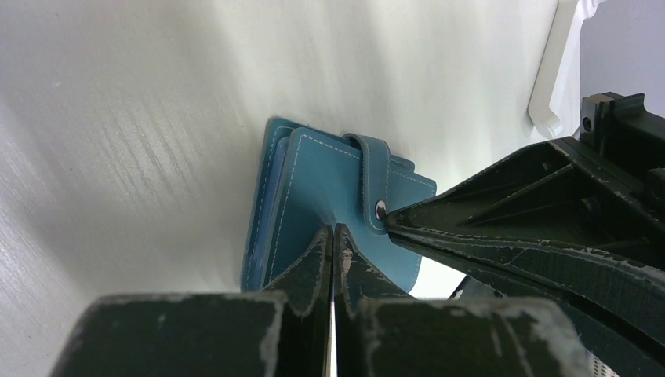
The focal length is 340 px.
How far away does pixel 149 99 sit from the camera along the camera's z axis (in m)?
0.111

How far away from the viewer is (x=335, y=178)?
0.491ft

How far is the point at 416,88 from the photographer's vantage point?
0.211 metres

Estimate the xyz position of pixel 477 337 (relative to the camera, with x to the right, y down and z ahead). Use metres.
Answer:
(0.013, 0.014, 0.031)

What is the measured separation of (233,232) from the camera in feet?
0.447

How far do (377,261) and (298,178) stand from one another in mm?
67

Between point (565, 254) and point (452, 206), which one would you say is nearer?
point (565, 254)

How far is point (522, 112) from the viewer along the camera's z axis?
0.334m

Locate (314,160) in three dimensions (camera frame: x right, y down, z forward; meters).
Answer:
(-0.010, -0.012, 0.142)

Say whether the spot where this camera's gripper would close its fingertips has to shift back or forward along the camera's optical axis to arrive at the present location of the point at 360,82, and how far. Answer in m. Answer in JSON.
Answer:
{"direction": "forward", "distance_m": 0.027}

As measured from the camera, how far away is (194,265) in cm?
12.7

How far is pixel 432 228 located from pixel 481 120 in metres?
0.167

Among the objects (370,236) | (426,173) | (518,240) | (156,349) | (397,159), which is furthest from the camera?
(426,173)

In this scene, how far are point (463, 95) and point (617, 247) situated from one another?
6.91 inches

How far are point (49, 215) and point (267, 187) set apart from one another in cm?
7.0

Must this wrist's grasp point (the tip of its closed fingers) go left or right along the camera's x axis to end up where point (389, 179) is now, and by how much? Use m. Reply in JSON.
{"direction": "right", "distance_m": 0.028}

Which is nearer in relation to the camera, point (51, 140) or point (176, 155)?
point (51, 140)

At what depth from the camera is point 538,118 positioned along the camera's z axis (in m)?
0.335

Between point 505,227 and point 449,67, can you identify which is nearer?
point 505,227

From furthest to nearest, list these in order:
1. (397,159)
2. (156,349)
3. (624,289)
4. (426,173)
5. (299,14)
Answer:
1. (426,173)
2. (397,159)
3. (299,14)
4. (624,289)
5. (156,349)

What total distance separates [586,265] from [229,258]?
12.3 centimetres

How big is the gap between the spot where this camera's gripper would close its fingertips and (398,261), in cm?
5.4

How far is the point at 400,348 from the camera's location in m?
0.030

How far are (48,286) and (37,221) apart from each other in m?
0.020

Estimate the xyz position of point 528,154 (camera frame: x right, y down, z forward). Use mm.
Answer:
(85, -16, 149)

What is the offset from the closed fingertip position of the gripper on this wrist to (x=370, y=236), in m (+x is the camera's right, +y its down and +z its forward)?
(0.018, 0.004, 0.020)

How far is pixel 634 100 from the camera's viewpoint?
123mm
